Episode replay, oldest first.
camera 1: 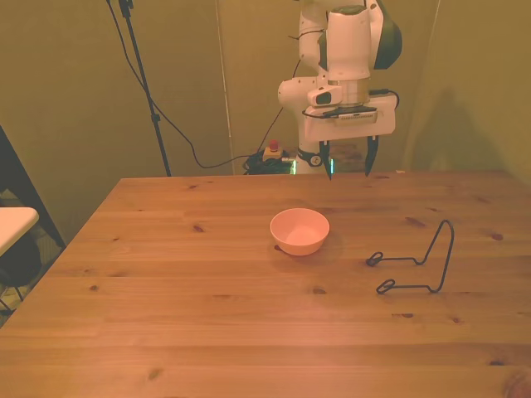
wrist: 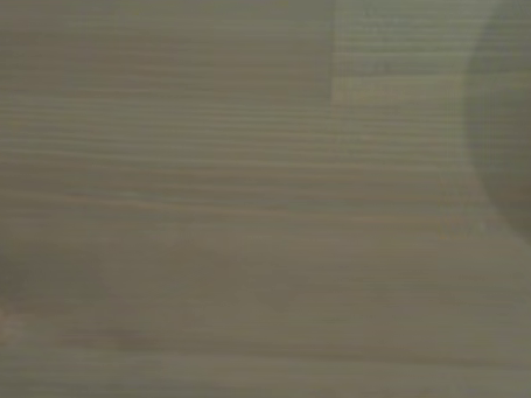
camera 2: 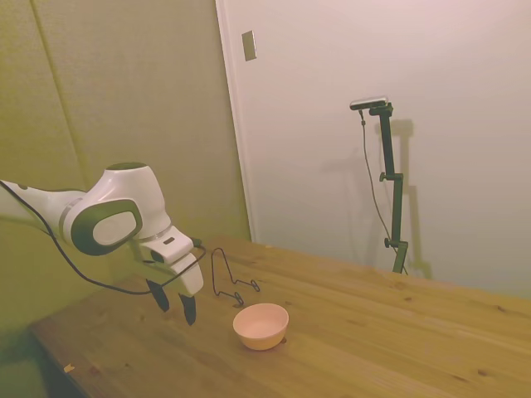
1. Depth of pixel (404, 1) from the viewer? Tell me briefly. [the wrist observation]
27.0 cm from the camera.
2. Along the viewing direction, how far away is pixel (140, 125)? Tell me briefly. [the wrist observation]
It's 26.9 cm away.
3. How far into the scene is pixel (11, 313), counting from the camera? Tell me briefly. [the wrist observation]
It's about 25.7 cm away.
